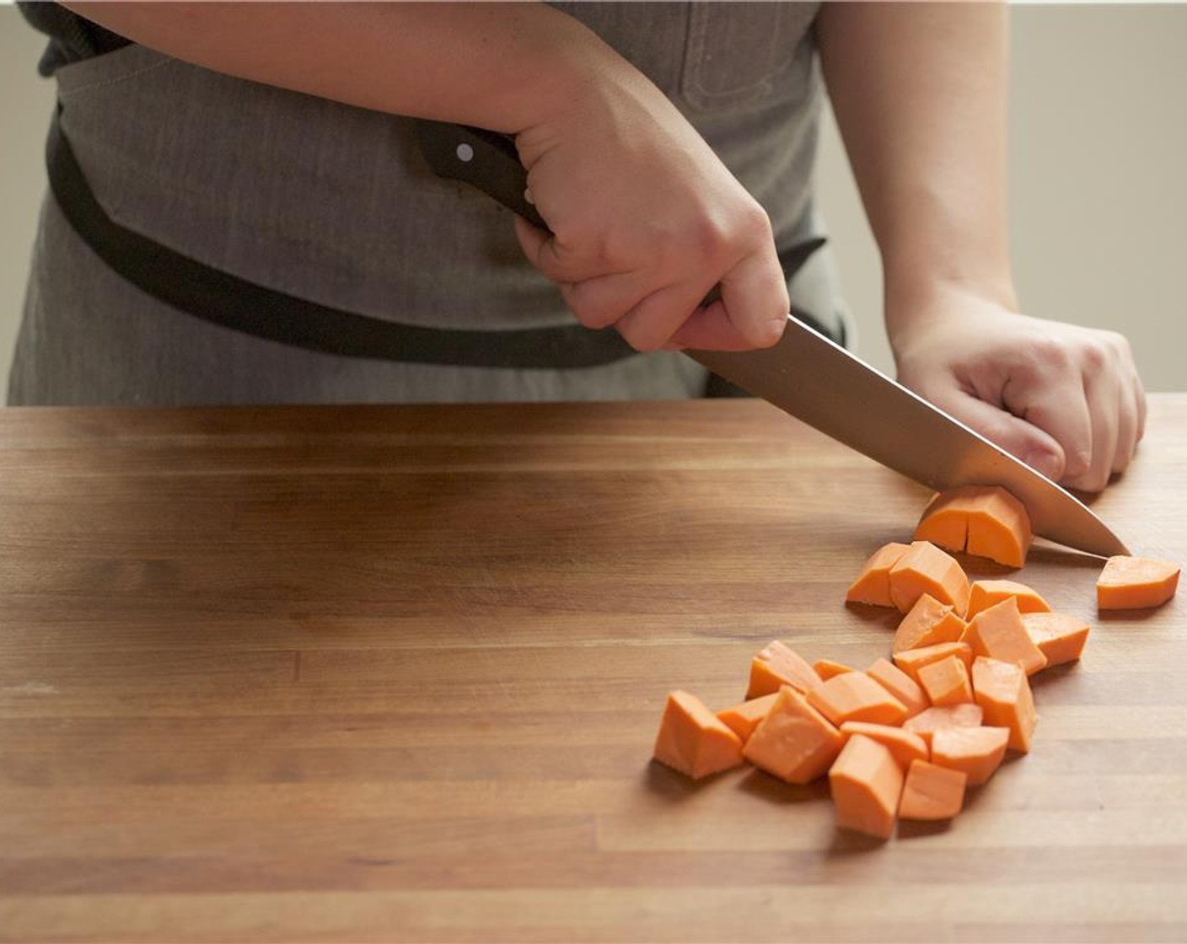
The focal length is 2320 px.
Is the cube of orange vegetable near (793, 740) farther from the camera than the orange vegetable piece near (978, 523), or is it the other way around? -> orange vegetable piece
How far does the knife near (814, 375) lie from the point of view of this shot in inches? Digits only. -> 37.7
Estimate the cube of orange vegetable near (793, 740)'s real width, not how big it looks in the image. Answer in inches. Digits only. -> 1.2
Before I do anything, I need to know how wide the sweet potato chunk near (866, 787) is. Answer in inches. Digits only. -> 0.9
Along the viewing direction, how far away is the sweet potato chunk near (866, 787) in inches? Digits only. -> 29.9
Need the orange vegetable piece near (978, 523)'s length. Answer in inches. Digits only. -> 1.8
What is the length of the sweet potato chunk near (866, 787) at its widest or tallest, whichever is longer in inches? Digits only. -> 1.3
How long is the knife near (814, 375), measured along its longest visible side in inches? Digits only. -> 13.2
